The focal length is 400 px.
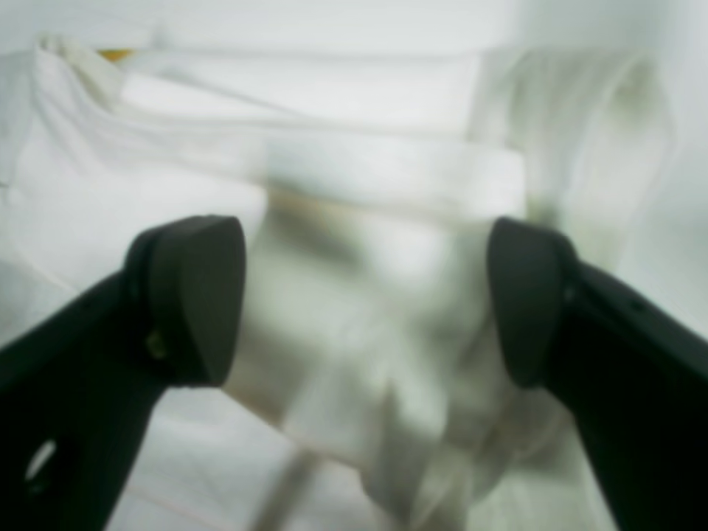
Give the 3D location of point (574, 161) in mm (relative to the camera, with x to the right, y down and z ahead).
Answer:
(53, -25, 96)

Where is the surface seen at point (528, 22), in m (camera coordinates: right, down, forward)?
(0.056, -0.078, 0.128)

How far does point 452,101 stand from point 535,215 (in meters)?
0.052

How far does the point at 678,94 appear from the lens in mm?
116

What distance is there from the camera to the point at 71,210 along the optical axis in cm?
13.7

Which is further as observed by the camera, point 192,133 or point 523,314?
point 192,133

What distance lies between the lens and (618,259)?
0.115 metres

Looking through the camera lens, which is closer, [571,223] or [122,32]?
[571,223]

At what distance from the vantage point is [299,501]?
0.150 m

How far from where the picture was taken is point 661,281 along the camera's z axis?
118 mm

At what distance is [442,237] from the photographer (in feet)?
0.356

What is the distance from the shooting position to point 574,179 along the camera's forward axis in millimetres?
96

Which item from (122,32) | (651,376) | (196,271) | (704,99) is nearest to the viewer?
(651,376)

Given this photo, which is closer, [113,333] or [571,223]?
[113,333]

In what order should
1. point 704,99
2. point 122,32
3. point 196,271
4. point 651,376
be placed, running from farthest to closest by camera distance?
point 122,32, point 704,99, point 196,271, point 651,376

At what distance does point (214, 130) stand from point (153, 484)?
145 millimetres

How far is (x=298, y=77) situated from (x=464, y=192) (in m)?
0.080

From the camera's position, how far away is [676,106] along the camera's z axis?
11.6 centimetres

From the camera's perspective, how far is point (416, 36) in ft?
0.456

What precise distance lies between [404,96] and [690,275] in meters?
0.104

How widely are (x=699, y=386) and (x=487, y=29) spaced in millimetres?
124

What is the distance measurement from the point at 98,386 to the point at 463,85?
0.420 ft

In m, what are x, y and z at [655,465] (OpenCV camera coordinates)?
(0.044, 0.029, 0.058)
